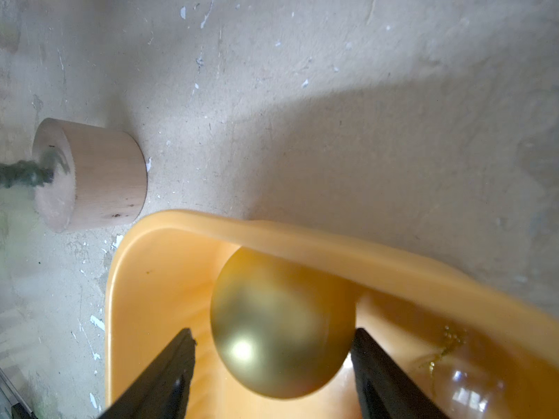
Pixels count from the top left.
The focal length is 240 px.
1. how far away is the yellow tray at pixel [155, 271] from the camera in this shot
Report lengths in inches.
About 4.3 inches.
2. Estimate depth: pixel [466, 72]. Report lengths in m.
I'd estimate 0.091 metres.
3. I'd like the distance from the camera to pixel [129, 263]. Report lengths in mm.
The camera is 96 millimetres from pixel [129, 263].
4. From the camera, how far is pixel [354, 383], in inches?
Depth: 4.6 inches.
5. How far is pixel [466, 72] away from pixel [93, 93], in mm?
Roughly 285 millimetres in a straight line.
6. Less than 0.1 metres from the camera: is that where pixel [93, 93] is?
no
